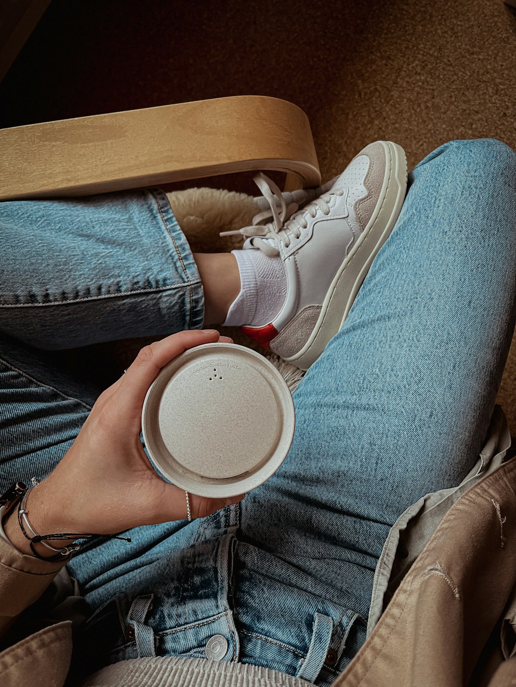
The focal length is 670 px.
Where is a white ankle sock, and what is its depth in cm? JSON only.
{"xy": [257, 289], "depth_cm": 64.2}
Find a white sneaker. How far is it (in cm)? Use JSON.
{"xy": [327, 248], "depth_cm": 65.1}
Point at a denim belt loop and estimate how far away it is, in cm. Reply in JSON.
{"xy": [317, 648], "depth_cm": 47.6}
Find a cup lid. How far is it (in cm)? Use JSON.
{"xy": [218, 420], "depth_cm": 43.2}
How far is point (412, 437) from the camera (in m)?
0.534
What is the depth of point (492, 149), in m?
0.586
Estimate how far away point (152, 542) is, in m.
0.565
